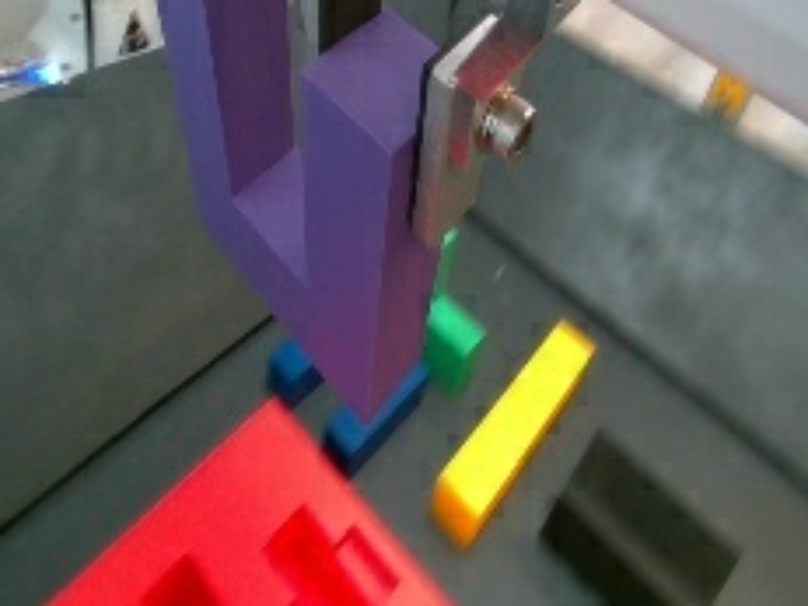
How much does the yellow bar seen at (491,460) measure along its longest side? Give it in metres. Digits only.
0.206
